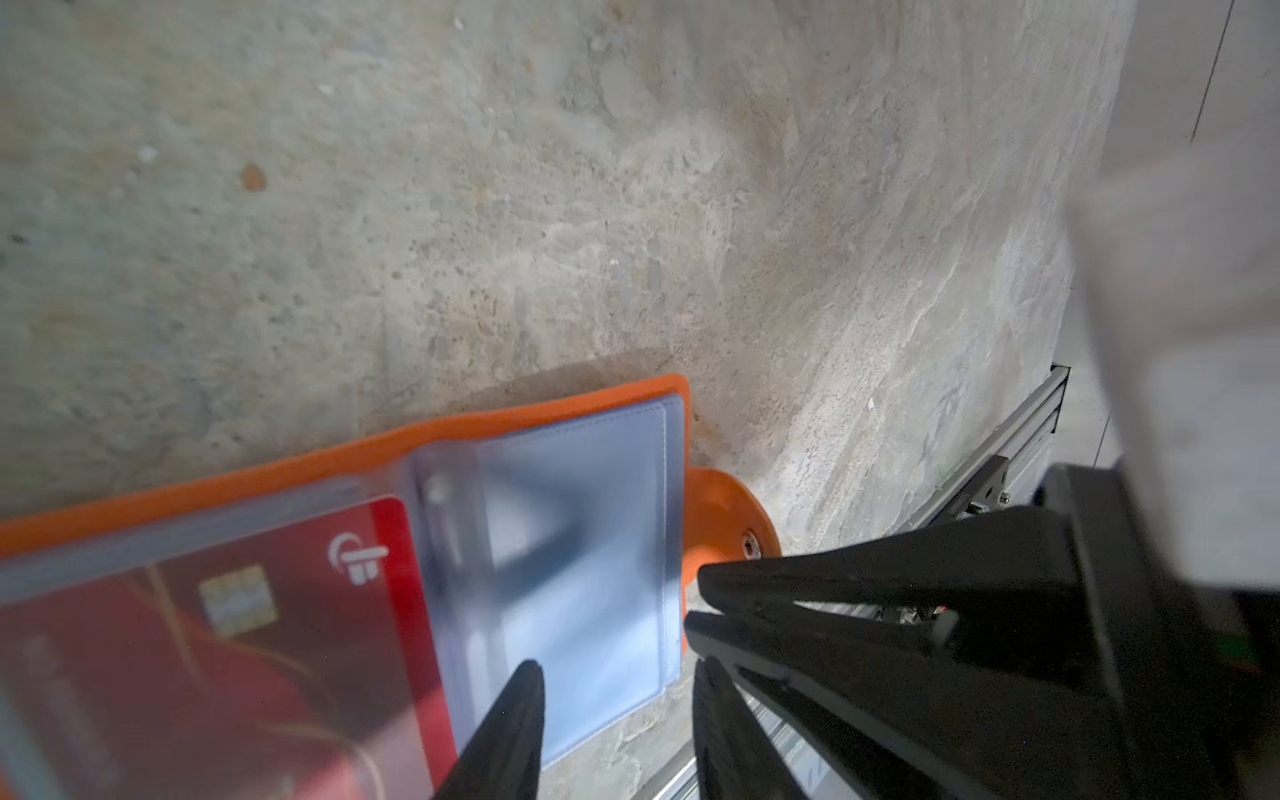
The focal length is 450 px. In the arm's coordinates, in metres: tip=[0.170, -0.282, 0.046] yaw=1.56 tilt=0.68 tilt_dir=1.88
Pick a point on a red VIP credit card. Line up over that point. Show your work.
Red VIP credit card: pixel (233, 671)
Going straight down, the gripper lands at: (542, 609)
Error right in the image: about -0.060 m
Error up in the image: about 0.016 m (as if seen from straight overhead; perspective puts the point's pixel below the landing spot)
Image right, in the arm's axes = (cos(yaw), sin(yaw)) = (cos(1.56), sin(1.56)) = (0.011, 1.000)
Image up, in the arm's axes = (-sin(yaw), cos(yaw)) = (-1.000, 0.011)
Move = error right * image right + error up * image up = -0.060 * (0.011, 1.000) + 0.016 * (-1.000, 0.011) = (-0.017, -0.060) m
Goal = tip + move = (0.170, -0.282) + (-0.017, -0.060) = (0.153, -0.342) m
Distance to move = sqrt((-0.017)^2 + (-0.060)^2) = 0.062 m
Lined up already (within 0.02 m)? 0.062 >= 0.02, so no
